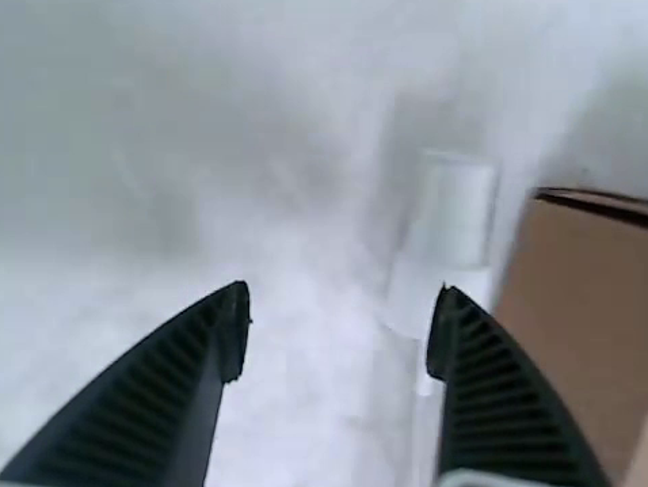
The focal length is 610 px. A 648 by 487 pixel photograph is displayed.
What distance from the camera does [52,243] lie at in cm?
13.5

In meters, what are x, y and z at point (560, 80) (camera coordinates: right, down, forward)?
(0.063, -0.044, 0.167)

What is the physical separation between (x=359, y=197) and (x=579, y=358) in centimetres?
7.1

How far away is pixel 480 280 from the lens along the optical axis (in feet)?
0.554

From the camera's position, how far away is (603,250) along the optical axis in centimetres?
15.7

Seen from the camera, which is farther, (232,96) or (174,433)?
(232,96)

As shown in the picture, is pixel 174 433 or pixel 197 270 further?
pixel 197 270

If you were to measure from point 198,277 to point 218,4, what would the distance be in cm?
6.3

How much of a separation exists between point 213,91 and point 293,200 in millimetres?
33

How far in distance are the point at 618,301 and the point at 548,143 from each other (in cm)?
4.7

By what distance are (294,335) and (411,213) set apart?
45 millimetres

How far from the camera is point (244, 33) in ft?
0.441

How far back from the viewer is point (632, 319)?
0.150 metres

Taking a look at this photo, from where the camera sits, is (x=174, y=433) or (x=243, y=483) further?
(x=243, y=483)

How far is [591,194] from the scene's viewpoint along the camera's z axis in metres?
0.175

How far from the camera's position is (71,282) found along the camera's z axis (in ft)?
0.457

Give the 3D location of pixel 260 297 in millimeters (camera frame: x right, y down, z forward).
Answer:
(-16, 14, 157)

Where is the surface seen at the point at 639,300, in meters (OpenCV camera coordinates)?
(0.074, 0.013, 0.148)

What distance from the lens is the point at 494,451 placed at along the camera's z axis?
0.091 meters

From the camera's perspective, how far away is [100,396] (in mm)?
98

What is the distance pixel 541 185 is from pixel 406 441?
85 millimetres
